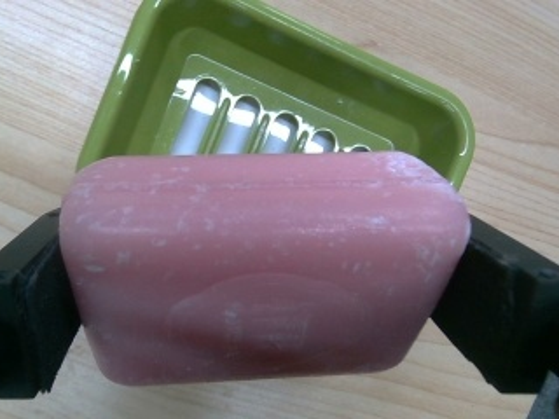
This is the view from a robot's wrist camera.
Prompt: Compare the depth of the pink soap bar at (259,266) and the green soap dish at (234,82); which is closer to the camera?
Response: the pink soap bar

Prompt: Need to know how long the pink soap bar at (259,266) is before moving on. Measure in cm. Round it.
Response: about 7 cm

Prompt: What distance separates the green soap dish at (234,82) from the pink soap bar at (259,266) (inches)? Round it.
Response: about 4 in

